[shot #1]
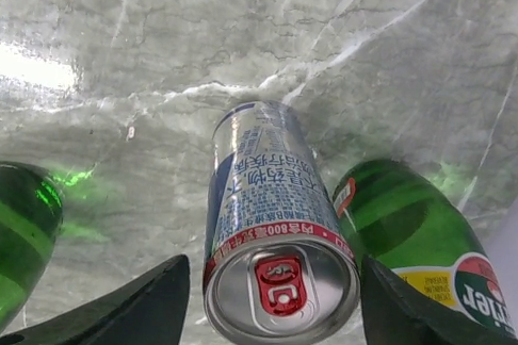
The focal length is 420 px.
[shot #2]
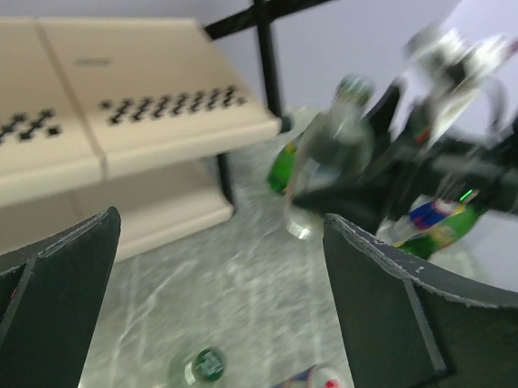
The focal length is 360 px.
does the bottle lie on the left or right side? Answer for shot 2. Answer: Right.
